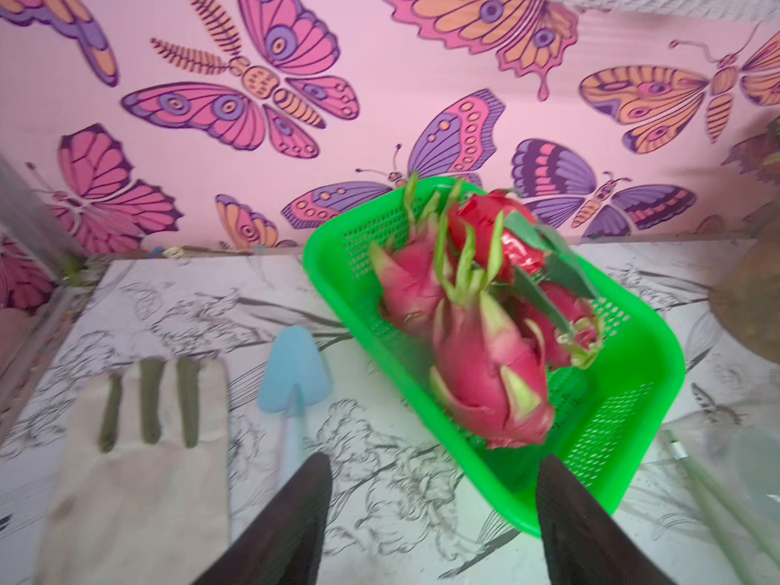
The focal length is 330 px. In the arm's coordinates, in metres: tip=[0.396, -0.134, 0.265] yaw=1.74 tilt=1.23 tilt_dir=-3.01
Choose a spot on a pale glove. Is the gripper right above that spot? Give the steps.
Pale glove: at (135, 481)
Spot straight below the gripper: (404, 567)
Gap right in the image ~ -0.241 m
Gap up in the image ~ 0.053 m
Image right, in the arm's axes = (cos(yaw), sin(yaw)) = (cos(1.74), sin(1.74)) = (-0.168, 0.986)
Image up, in the arm's axes = (-sin(yaw), cos(yaw)) = (-0.986, -0.168)
Move = gap right * image right + gap up * image up = -0.241 * (-0.168, 0.986) + 0.053 * (-0.986, -0.168) = (-0.012, -0.247) m
Target = tip + move = (0.396, -0.134) + (-0.012, -0.247) = (0.384, -0.381) m
Length of the move = sqrt((-0.012)**2 + (-0.247)**2) = 0.247 m
Lined up (within 0.02 m)? 0.247 >= 0.02, so no
